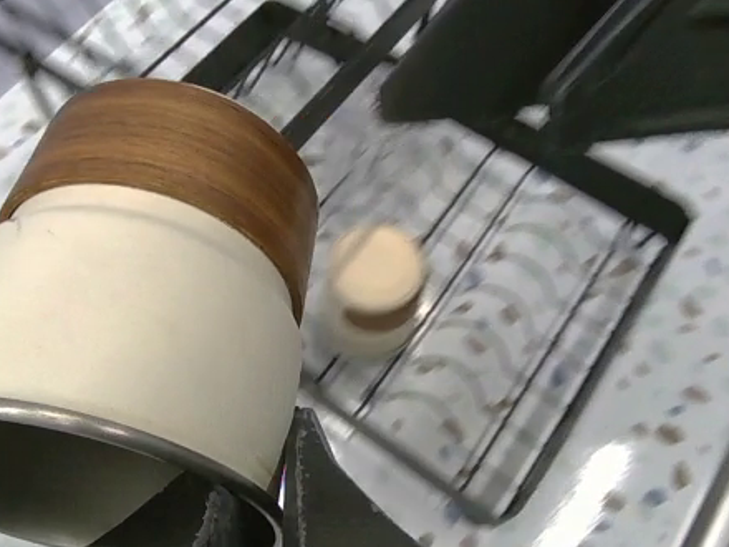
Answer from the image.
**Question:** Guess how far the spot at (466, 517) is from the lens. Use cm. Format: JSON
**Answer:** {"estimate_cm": 45.5}

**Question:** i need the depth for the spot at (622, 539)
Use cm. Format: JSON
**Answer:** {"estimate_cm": 45.4}

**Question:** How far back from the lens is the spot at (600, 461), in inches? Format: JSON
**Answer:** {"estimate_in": 18.9}

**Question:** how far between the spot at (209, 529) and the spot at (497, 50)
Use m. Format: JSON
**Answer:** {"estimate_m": 0.191}

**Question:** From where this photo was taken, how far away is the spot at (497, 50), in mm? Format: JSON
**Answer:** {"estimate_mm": 223}

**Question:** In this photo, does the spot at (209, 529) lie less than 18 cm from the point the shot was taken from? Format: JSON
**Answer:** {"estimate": true}

